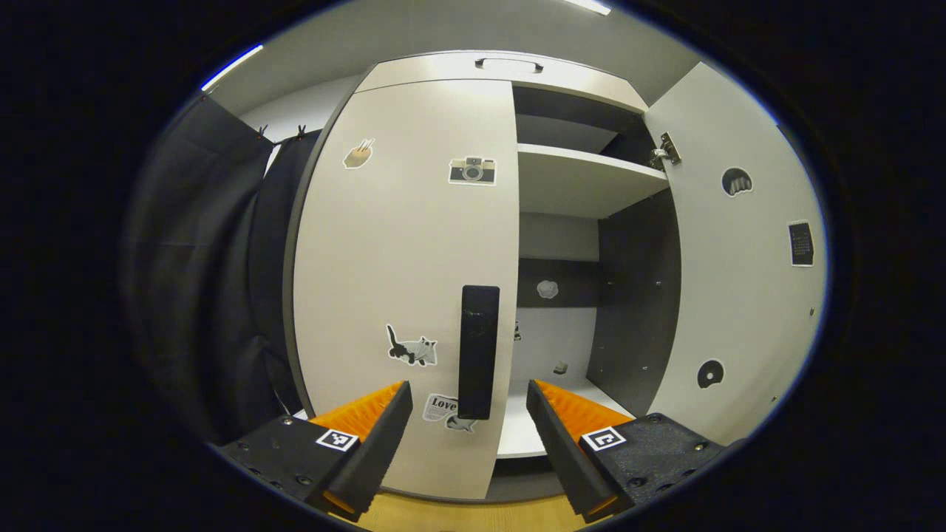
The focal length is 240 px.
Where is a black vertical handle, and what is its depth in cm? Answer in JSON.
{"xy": [481, 296], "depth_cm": 18.6}
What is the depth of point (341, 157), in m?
0.23
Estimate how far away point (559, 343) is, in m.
0.51
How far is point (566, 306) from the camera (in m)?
0.51
